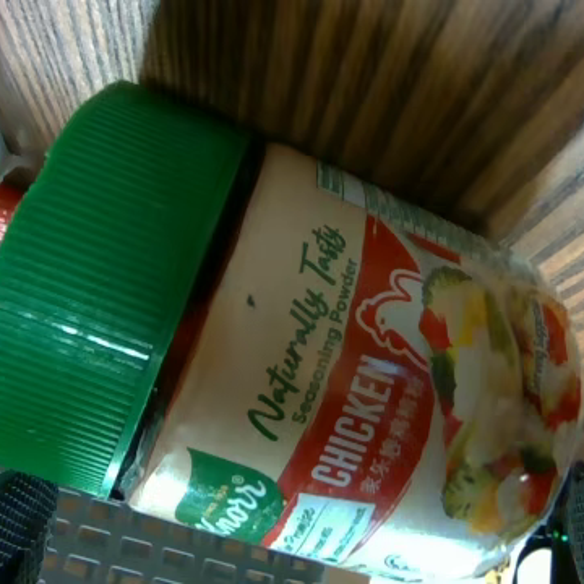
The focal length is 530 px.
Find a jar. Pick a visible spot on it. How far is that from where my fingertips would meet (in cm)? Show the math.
Where the fingertips would meet: at (310, 483), depth ~ 9.5 cm
Jar: at (271, 359), depth ~ 7.2 cm
Ahead = object depth - fingertip depth = 7.2 - 9.5 = -2.3 cm
Right of the fingertips ~ -0.5 cm
Down from the fingertips ~ -2.5 cm
Total distance = sqrt(ahead**2 + right**2 + down**2) = sqrt((-2.3)**2 + (-0.5)**2 + (-2.5)**2) = 3.4 cm
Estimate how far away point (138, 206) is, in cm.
7.0
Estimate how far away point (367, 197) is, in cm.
8.8
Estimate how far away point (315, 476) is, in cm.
7.4
